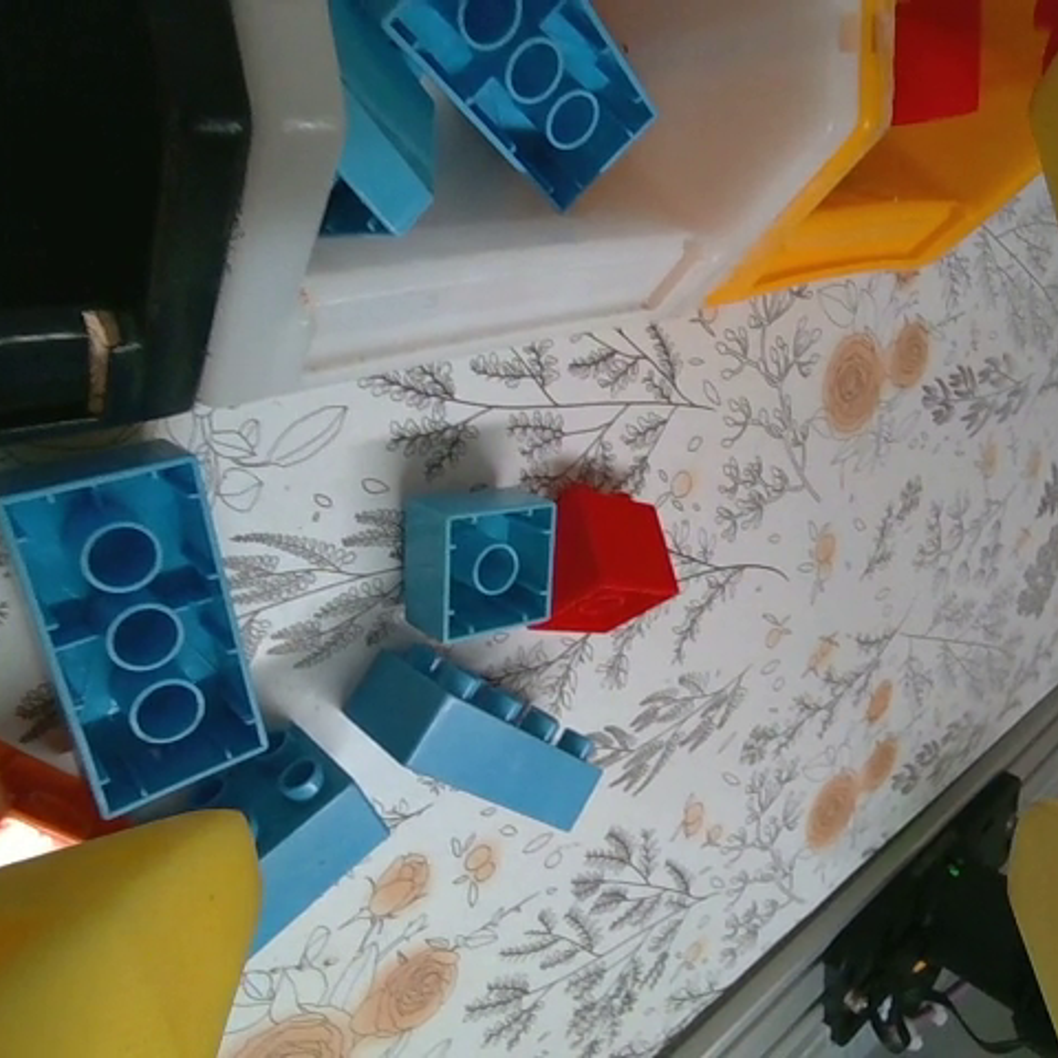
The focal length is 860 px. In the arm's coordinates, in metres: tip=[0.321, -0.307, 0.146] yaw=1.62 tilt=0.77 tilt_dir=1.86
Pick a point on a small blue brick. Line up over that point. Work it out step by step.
Small blue brick: pixel (479, 560)
Spot straight below the gripper: (219, 574)
Error right in the picture ≈ 0.052 m
Error up in the picture ≈ -0.005 m
Picture right, in the arm's axes = (cos(yaw), sin(yaw)) = (cos(1.62), sin(1.62)) = (-0.049, 0.999)
Picture up, in the arm's axes = (-sin(yaw), cos(yaw)) = (-0.999, -0.049)
Move = error right · picture right + error up · picture up = 0.052 · (-0.049, 0.999) + (-0.005) · (-0.999, -0.049) = (0.002, 0.052) m
New position = tip + move = (0.321, -0.307) + (0.002, 0.052) = (0.323, -0.255) m
Distance to move = √(0.002² + 0.052²) = 0.052 m
Lined up to begin with (within 0.02 m)? 0.052 ≥ 0.02, so no
